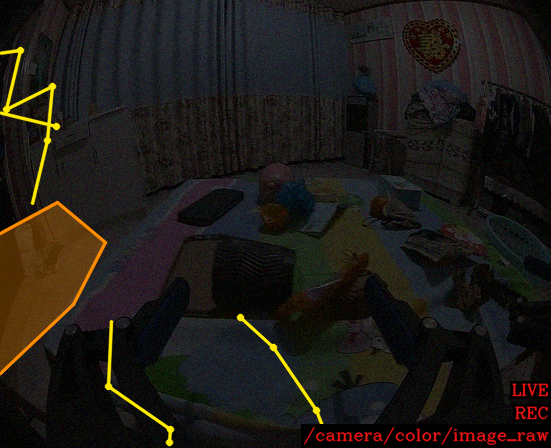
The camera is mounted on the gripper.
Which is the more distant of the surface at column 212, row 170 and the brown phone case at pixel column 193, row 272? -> The surface at column 212, row 170.
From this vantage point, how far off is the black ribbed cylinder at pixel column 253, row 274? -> 0.18 m.
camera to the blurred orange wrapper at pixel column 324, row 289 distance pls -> 0.15 m.
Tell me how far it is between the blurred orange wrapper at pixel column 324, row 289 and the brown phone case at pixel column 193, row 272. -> 0.17 m.
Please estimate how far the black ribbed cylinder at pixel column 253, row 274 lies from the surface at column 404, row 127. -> 2.98 m.
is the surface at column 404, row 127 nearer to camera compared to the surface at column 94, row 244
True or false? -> False.
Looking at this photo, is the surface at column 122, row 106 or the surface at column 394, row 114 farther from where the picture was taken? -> The surface at column 394, row 114.
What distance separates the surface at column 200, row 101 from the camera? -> 1.92 m.
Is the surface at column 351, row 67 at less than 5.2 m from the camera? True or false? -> True.
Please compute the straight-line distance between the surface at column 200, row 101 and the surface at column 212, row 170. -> 0.81 m.
